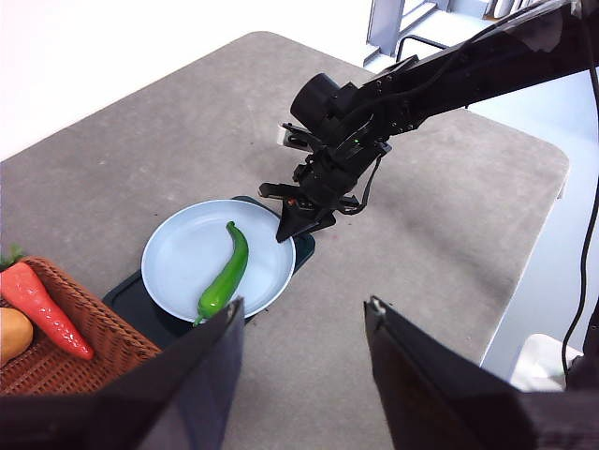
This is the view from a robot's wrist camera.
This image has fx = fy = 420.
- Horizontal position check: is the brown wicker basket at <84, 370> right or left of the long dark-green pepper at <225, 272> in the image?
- Left.
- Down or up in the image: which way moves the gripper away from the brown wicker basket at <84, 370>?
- Up.
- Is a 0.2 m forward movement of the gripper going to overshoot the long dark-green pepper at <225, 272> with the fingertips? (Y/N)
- N.
